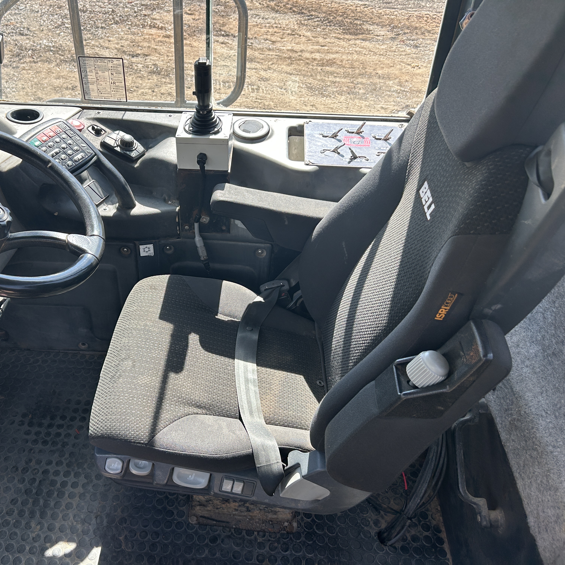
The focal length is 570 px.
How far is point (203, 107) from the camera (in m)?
1.35
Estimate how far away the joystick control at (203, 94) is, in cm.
128.5
